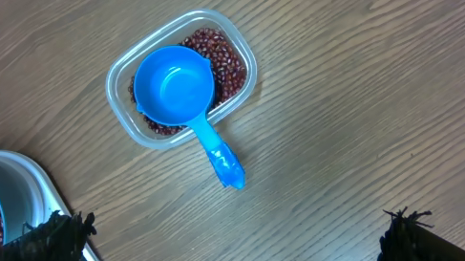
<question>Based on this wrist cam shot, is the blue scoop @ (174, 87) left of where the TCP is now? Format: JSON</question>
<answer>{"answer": true}</answer>
